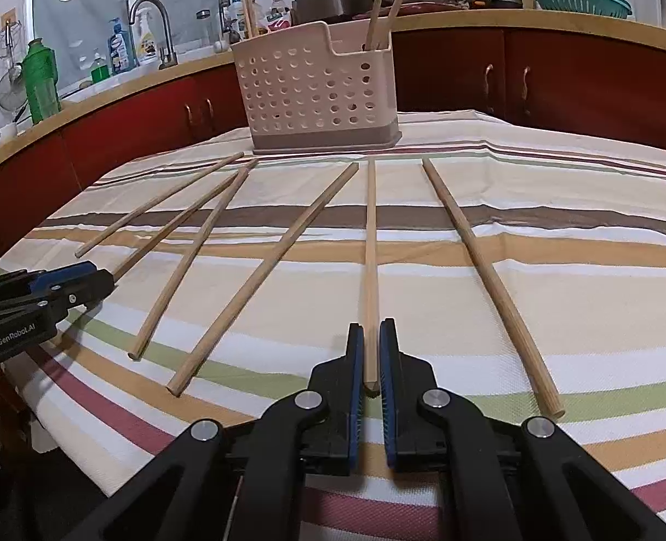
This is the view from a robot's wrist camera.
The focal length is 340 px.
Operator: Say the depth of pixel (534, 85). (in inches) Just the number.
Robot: 19.0
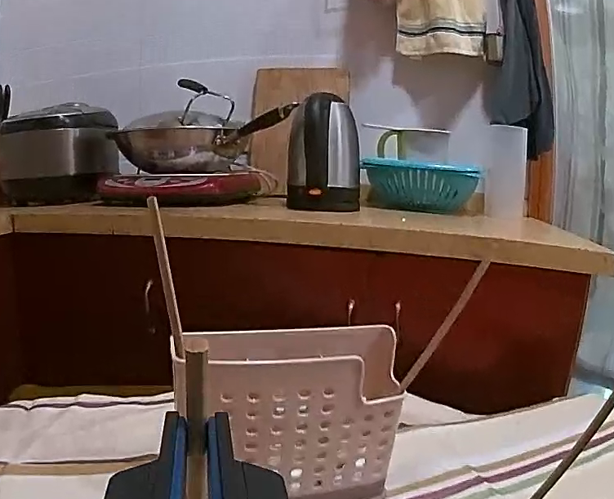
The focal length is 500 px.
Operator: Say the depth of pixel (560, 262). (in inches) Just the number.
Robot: 28.8
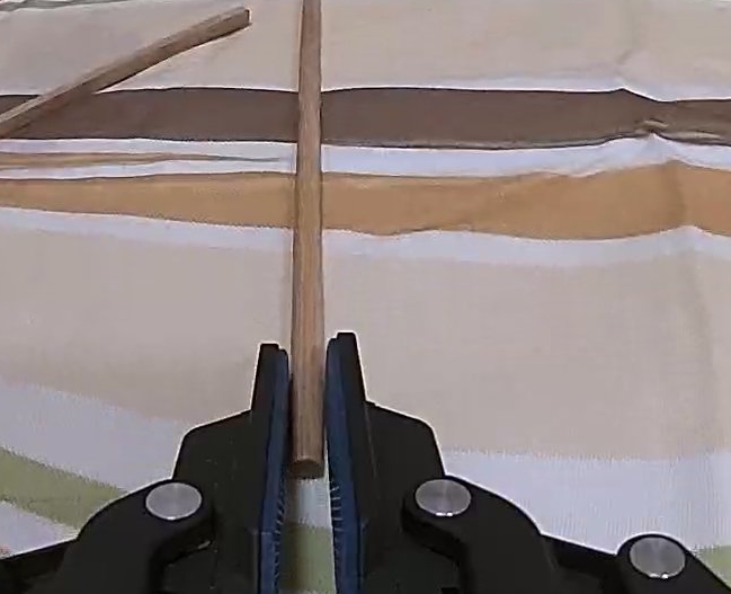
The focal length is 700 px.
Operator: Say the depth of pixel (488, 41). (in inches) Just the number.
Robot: 8.8
